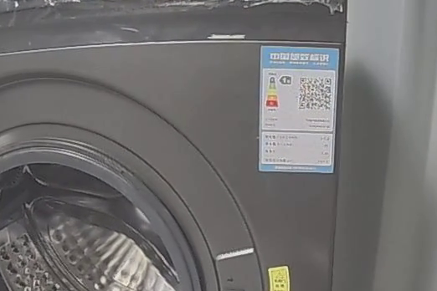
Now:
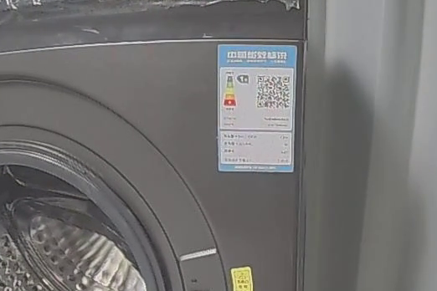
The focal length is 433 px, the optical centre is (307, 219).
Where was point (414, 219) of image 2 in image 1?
[430, 220]
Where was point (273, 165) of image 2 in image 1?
[314, 166]
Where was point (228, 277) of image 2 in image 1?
[265, 276]
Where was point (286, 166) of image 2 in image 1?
[327, 167]
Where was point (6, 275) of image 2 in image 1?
[25, 274]
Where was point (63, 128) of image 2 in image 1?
[99, 127]
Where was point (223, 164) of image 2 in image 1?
[264, 164]
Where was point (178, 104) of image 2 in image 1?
[219, 105]
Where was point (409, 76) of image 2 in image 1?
[427, 78]
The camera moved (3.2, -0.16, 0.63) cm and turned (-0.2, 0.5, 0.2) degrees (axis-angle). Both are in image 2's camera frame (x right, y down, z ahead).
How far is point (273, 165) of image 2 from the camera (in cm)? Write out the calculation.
Match in image 1: (314, 166)
Lens distortion: small
Corrected for the turn = (314, 166) rotated by (0.2, -0.5, -0.2) degrees = (310, 164)
Disparity in x = 310 - 273 = 37 px
Pixels from centre = 310 - 307 = 3 px
Depth = (focal length * move right - pixels from centre * move ahead) / disparity = (433 * 3.2 - 3 * 0.63) / 37 = (1385.6 - 1.89) / 37 = 1383.71 / 37 = 37.4 cm
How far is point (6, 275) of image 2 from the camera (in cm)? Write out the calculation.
Match in image 1: (25, 274)
Lens distortion: too large to triangulate
Depth by eye: about 56.0 cm
